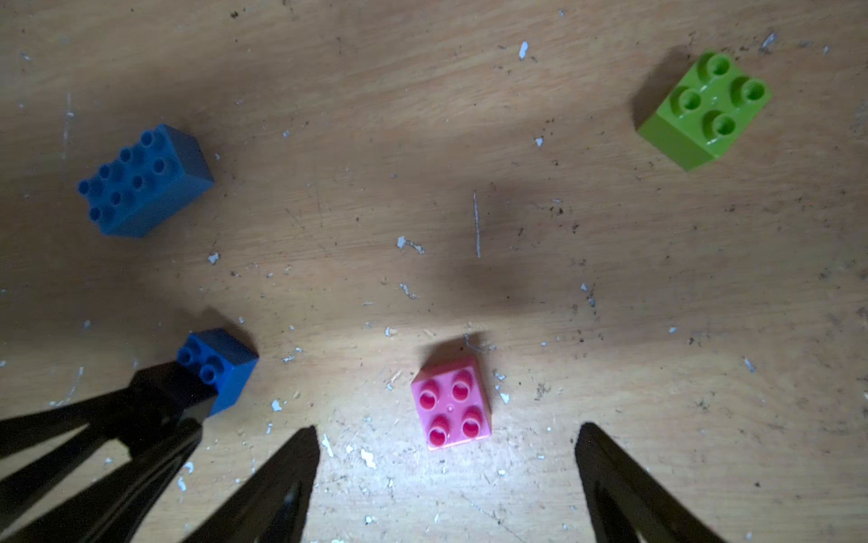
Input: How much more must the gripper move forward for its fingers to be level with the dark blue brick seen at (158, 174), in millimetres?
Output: 104 millimetres from the fingertips.
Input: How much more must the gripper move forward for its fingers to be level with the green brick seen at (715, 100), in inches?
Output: Still 3.2 inches.
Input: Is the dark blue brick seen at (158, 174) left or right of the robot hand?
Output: For the dark blue brick seen at (158, 174), it's left.
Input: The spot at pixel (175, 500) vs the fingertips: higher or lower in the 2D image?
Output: The spot at pixel (175, 500) is lower in the 2D image.
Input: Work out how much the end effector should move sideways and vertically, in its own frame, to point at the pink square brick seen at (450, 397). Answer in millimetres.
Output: The in-plane displacement from the gripper axis to the pink square brick seen at (450, 397) amounts to 5 millimetres to the right and 26 millimetres down.
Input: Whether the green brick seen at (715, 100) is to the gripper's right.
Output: Yes.
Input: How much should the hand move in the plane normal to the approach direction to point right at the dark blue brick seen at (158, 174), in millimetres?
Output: In gripper coordinates, pointing the fingers straight at the dark blue brick seen at (158, 174) calls for a shift of 153 millimetres to the left and 57 millimetres up.
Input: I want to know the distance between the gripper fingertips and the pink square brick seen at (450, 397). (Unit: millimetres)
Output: approx 48 millimetres
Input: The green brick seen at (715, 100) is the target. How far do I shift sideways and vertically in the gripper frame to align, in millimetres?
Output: The sideways and vertical offset from the gripper's axis to the green brick seen at (715, 100) is 115 millimetres to the right and 90 millimetres up.
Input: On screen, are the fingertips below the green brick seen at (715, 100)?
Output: Yes.
